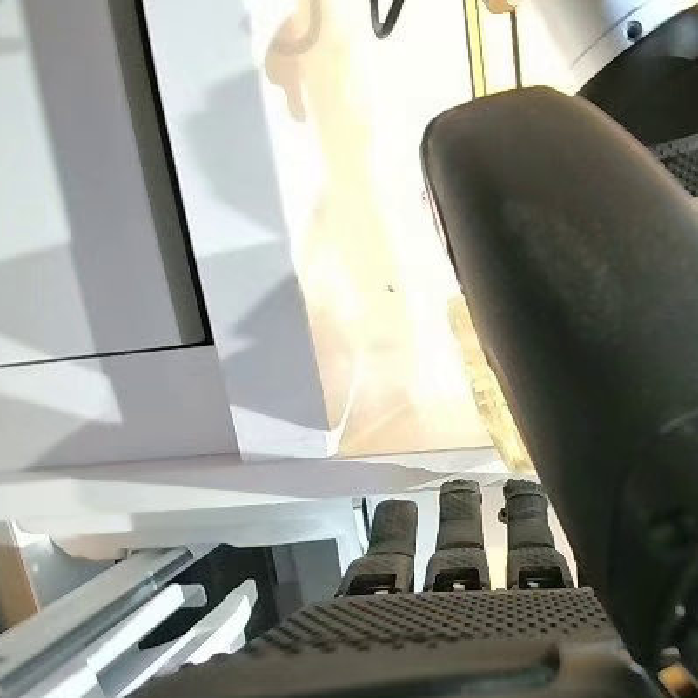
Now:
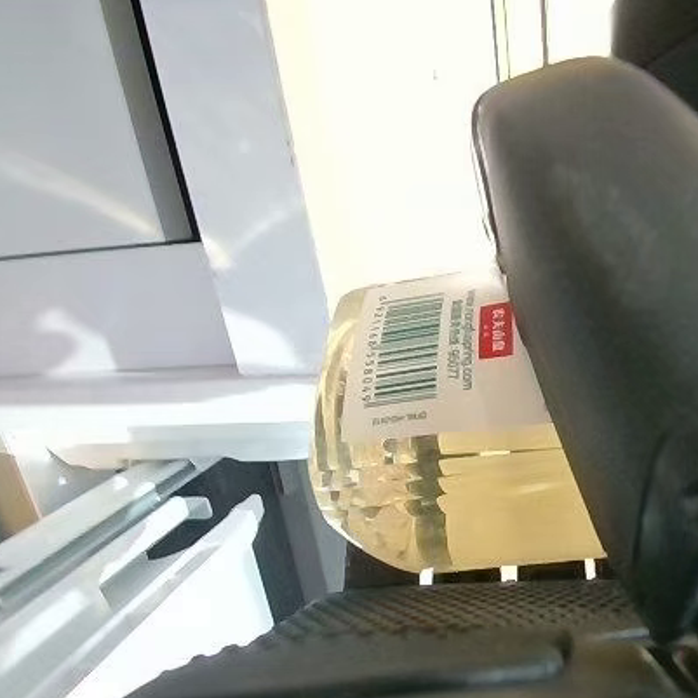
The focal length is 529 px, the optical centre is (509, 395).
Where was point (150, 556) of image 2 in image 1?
[144, 645]
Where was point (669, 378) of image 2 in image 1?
moved
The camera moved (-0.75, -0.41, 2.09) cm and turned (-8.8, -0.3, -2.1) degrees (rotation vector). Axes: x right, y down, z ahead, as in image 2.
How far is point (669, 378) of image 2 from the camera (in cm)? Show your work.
Same point in image 1: it moved, so can't triangulate
Estimated depth ≈ 5.4 cm
